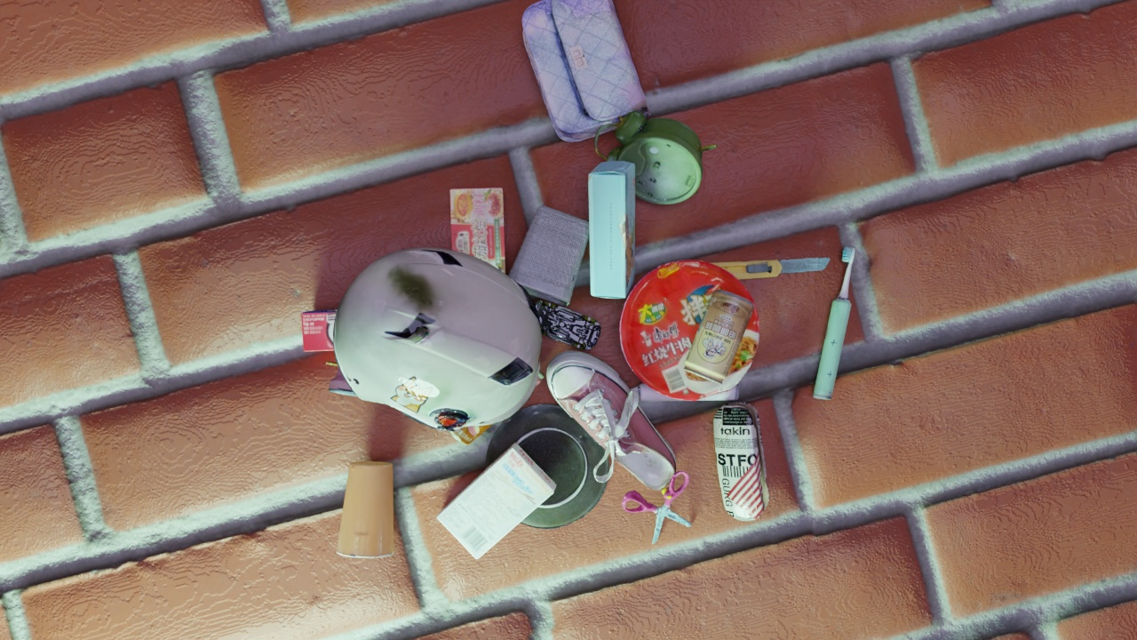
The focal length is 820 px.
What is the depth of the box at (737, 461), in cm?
115.6
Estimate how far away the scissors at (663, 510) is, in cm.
113.6
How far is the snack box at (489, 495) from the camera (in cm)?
113.4
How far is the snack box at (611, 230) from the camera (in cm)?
109.9
